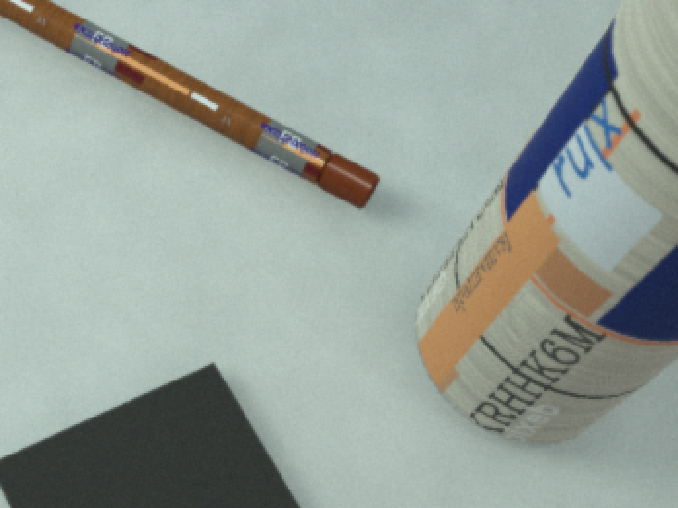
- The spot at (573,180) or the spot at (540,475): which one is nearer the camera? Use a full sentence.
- Comparing the spot at (573,180) with the spot at (540,475), the nearer to the camera is the spot at (573,180).
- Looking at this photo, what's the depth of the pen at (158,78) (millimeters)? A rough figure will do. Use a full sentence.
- The pen at (158,78) appears at a camera distance of 275 mm.
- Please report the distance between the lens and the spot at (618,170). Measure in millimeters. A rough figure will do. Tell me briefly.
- The spot at (618,170) sits 182 mm from the camera.
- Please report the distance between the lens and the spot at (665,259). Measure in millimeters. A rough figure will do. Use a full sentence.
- The z-distance from the camera to the spot at (665,259) is 187 mm.
